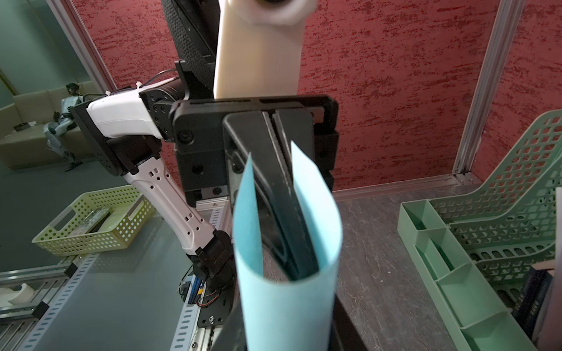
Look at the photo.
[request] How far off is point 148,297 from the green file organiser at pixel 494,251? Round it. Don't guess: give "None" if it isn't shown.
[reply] 0.83 meters
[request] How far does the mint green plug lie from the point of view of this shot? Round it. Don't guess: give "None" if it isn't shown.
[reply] None
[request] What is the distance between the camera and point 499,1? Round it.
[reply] 0.52 meters
